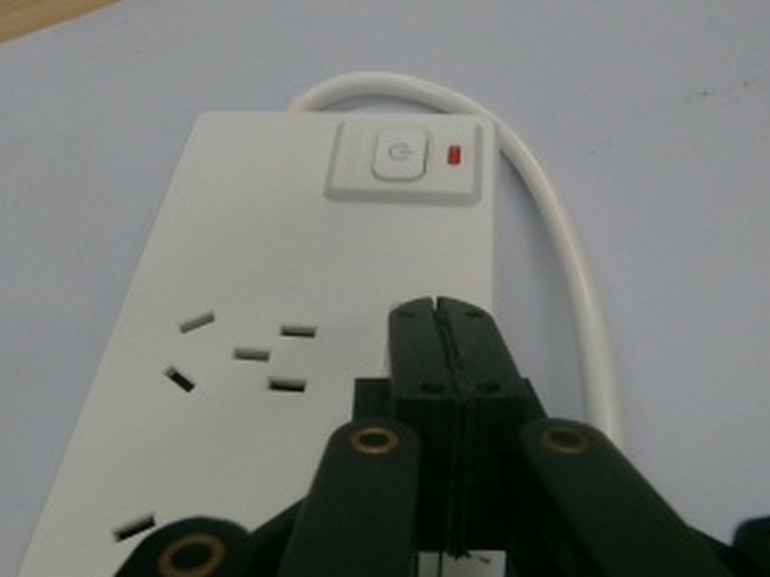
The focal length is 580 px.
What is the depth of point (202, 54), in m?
0.220
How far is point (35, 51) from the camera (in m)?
0.231
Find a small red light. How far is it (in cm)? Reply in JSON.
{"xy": [453, 154], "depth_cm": 14.6}
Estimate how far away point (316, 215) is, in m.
0.142
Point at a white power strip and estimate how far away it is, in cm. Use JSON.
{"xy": [302, 266], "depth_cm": 13.5}
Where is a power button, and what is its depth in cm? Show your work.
Pixel: (400, 157)
Edges: (374, 154), (424, 154)
Size in pixels = 424 − 374 = 50 px
Real size ≈ 1.3 cm
Distance from the camera = focal length × real size ÷ size in pixels = 580 × 1.3 ÷ 50 = 15.1 cm
